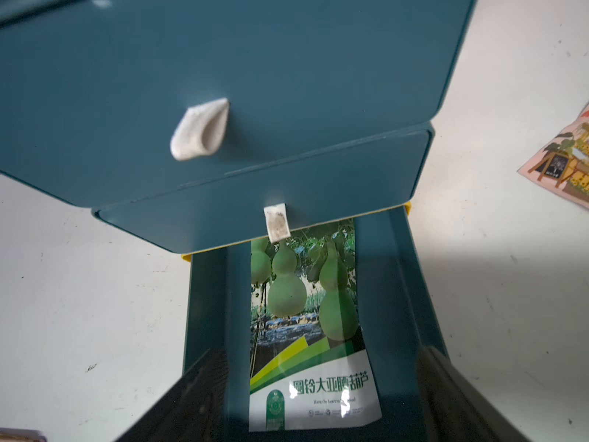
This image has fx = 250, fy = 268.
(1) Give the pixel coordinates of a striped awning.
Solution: I can't find the striped awning in this picture.
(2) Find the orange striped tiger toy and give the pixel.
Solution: I don't see the orange striped tiger toy anywhere in the frame.
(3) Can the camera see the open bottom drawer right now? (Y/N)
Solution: Y
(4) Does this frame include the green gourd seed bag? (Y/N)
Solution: Y
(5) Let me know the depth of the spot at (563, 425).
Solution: 163mm
